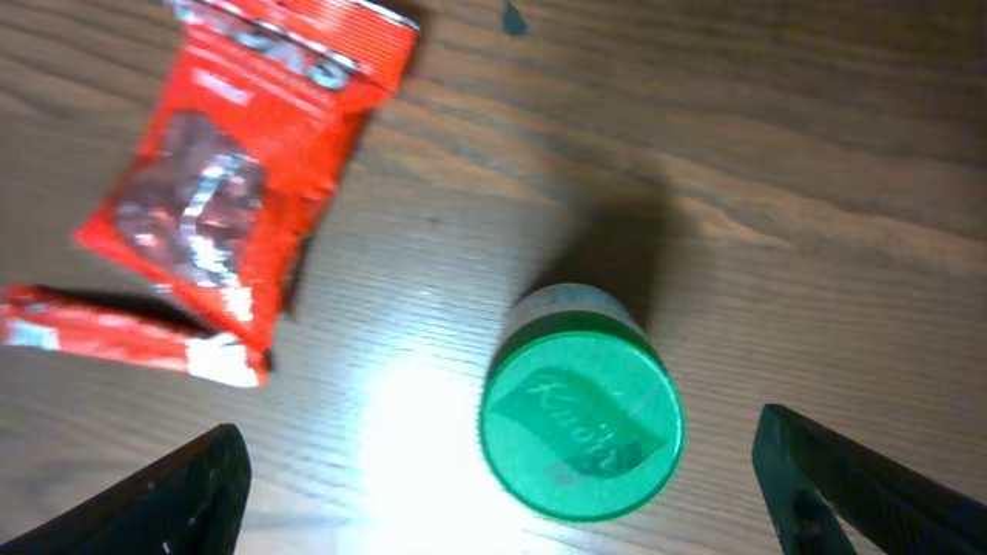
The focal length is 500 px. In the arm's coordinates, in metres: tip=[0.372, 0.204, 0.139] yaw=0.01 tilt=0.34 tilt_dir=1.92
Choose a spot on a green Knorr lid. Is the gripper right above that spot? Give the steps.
Green Knorr lid: pixel (580, 409)
Going straight down, the gripper lands at: (513, 366)
Gap right in the image: about 0.022 m
Gap up in the image: about -0.013 m
Image right, in the arm's axes = (cos(yaw), sin(yaw)) = (cos(0.01), sin(0.01)) = (1.000, 0.010)
Image up, in the arm's axes = (-sin(yaw), cos(yaw)) = (-0.010, 1.000)
Move = gap right * image right + gap up * image up = 0.022 * (1.000, 0.010) + (-0.013) * (-0.010, 1.000) = (0.022, -0.013) m
Goal = tip + move = (0.372, 0.204) + (0.022, -0.013) = (0.394, 0.191) m
Length of the move = sqrt(0.022^2 + (-0.013)^2) = 0.026 m
Lined up (within 0.02 m)? 0.026 >= 0.02, so no
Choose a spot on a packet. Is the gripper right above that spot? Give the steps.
Packet: pixel (289, 63)
Going straight down, the gripper lands at: (513, 366)
Gap right in the image: about -0.097 m
Gap up in the image: about 0.109 m
Image right, in the arm's axes = (cos(yaw), sin(yaw)) = (cos(0.01), sin(0.01)) = (1.000, 0.010)
Image up, in the arm's axes = (-sin(yaw), cos(yaw)) = (-0.010, 1.000)
Move = gap right * image right + gap up * image up = -0.097 * (1.000, 0.010) + 0.109 * (-0.010, 1.000) = (-0.098, 0.108) m
Goal = tip + move = (0.372, 0.204) + (-0.098, 0.108) = (0.274, 0.312) m
Length of the move = sqrt((-0.098)^2 + 0.108^2) = 0.146 m
Lined up (within 0.02 m)? 0.146 >= 0.02, so no
